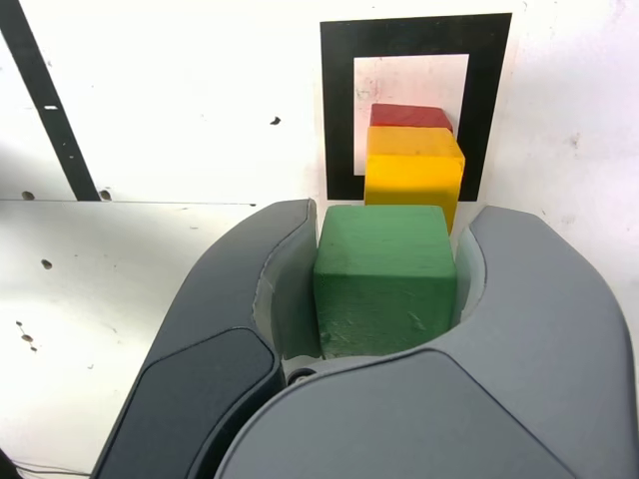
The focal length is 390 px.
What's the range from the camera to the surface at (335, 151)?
around 24.6 cm
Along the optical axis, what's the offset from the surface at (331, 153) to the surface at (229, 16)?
around -3.6 cm
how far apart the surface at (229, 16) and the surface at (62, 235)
around 22.1 cm
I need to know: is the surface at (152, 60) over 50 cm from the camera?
no
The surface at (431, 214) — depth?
around 12.9 cm
